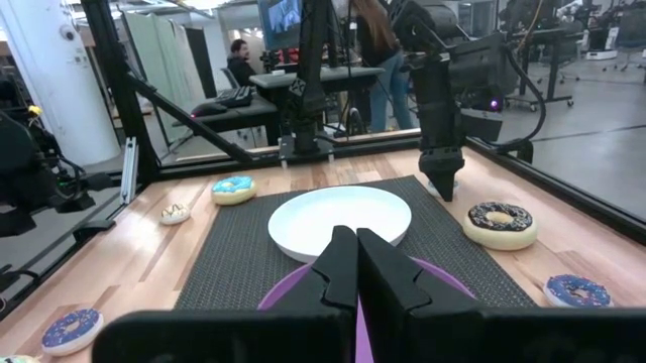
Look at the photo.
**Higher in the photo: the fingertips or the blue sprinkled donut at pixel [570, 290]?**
the fingertips

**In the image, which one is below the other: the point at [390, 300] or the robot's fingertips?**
the point at [390, 300]

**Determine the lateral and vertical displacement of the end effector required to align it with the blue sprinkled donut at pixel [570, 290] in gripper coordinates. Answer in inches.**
8.4 inches right / 5.5 inches down

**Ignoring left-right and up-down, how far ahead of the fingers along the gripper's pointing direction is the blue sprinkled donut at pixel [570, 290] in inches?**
5.9 inches

